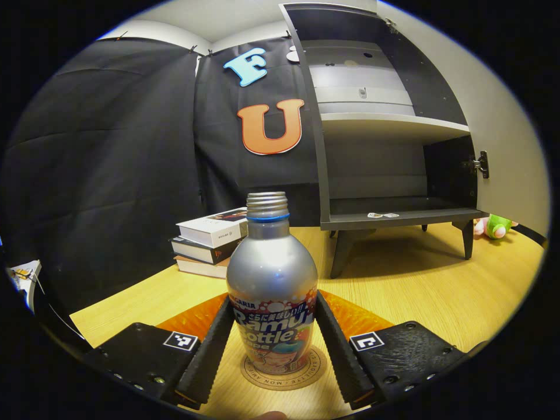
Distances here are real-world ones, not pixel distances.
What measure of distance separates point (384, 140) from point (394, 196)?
192mm

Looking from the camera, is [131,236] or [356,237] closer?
[356,237]

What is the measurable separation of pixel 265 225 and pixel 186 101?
1.00 meters

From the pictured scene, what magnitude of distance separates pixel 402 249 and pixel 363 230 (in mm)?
196

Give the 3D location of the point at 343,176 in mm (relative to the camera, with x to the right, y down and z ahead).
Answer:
(181, -109, 503)

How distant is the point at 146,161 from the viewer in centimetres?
58.8

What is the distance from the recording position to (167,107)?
0.62m

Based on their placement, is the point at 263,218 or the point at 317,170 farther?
the point at 317,170

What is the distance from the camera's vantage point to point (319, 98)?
491 mm

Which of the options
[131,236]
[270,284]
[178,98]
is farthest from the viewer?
[178,98]

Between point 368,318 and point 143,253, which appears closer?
point 368,318

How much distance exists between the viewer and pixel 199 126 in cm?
78.9

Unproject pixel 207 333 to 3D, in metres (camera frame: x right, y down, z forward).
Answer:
(-0.040, 0.078, 0.077)

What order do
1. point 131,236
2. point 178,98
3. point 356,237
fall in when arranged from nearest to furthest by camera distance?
point 356,237 → point 131,236 → point 178,98

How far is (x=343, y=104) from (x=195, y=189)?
0.73m

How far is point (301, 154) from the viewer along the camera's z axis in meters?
0.71

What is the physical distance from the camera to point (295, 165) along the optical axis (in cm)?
72.2

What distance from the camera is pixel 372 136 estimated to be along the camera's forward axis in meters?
0.36

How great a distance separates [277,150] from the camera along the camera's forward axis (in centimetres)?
73.6

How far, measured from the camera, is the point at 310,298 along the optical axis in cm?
9.6

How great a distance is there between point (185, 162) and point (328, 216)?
28.77 inches

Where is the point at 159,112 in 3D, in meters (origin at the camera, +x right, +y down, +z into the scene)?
(-0.541, -0.502, 0.599)

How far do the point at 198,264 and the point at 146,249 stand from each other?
425mm
